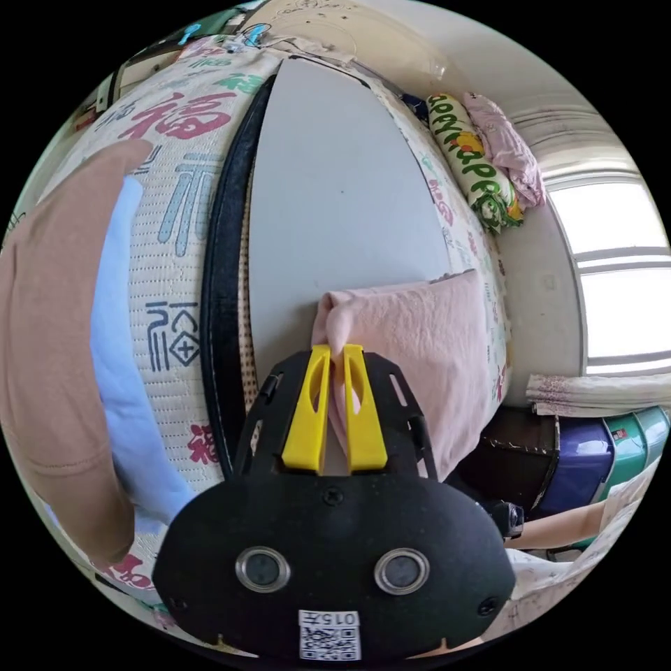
> Does the camera see the point at (500, 238) from a shorter distance than the point at (183, 342)?
1. Yes
2. No
2
> The point at (306, 337) or the point at (231, 291): which one is farther away from the camera?
1. the point at (231, 291)
2. the point at (306, 337)
2
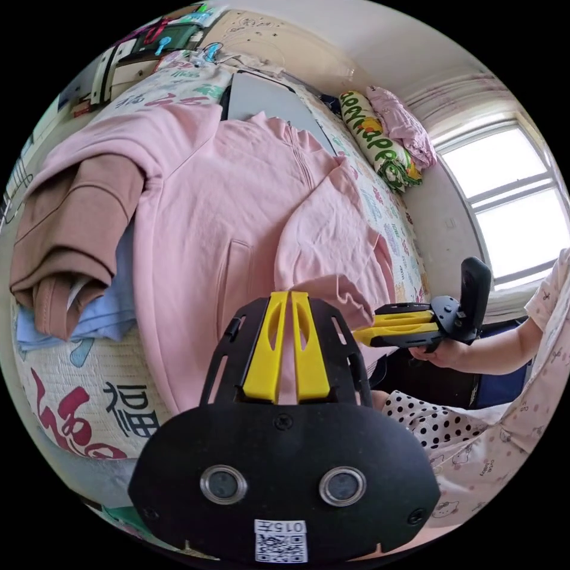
> Does the camera see the point at (422, 276) from a shorter distance than the point at (228, 241)?
1. Yes
2. No
2
> The point at (220, 233) or the point at (202, 335): which one is farther away from the camera?
1. the point at (220, 233)
2. the point at (202, 335)
1
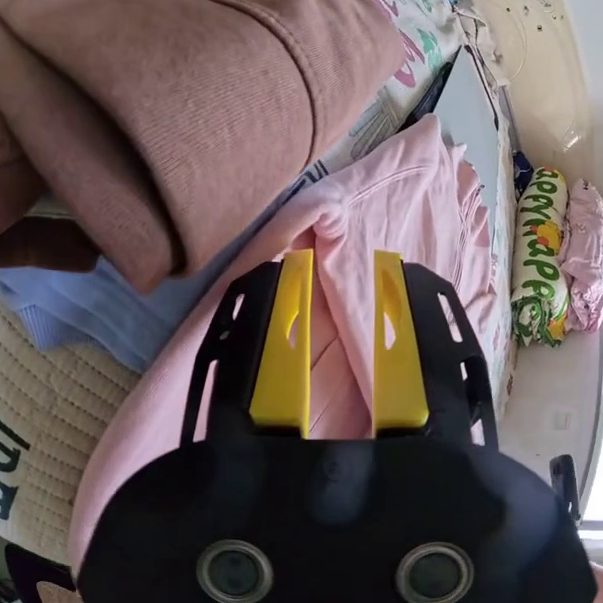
> Does the camera see the point at (550, 261) from a shorter distance than the point at (504, 438)?
1. Yes
2. No
1
